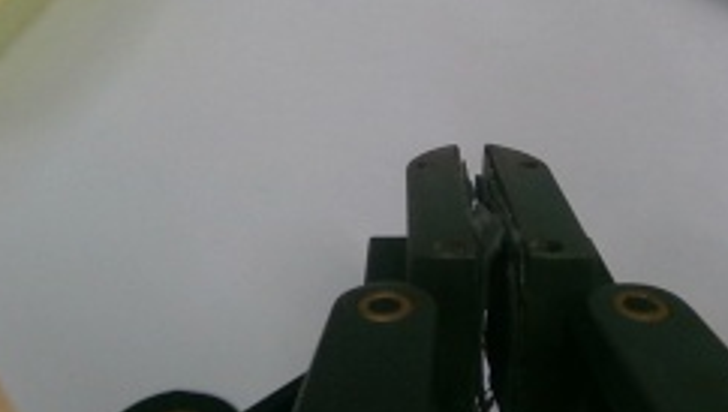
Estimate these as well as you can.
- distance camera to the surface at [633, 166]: 16.2 centimetres
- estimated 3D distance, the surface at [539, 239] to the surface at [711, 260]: 9.3 centimetres
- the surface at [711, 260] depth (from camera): 14.9 centimetres
